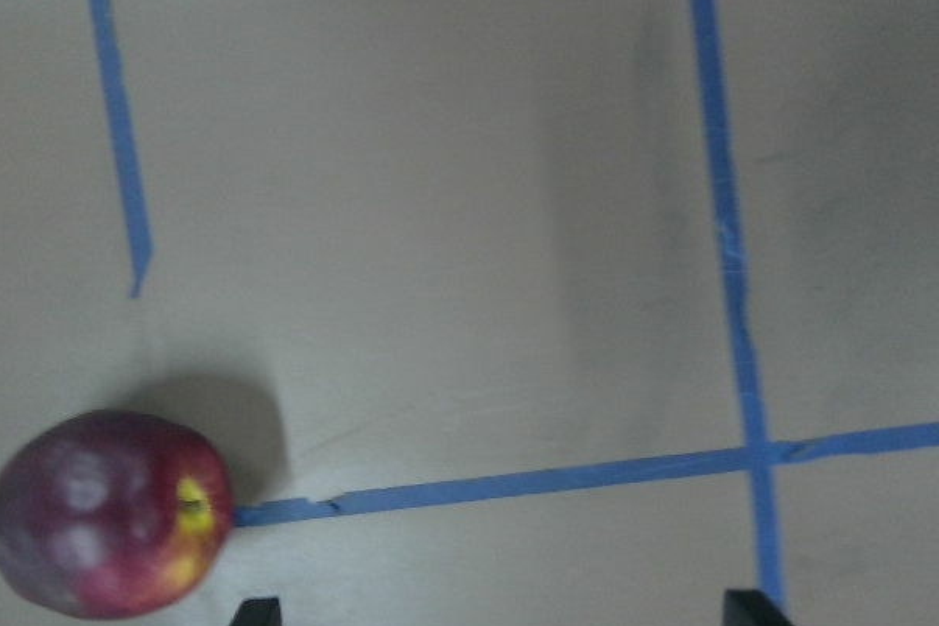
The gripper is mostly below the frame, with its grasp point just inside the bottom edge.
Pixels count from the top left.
Is the dark maroon apple positioned to the left or right of the gripper in this frame? Answer: left
How far is the dark maroon apple in front of your fingers, counting only the direction they point in millimetres? Digits only. Answer: 87
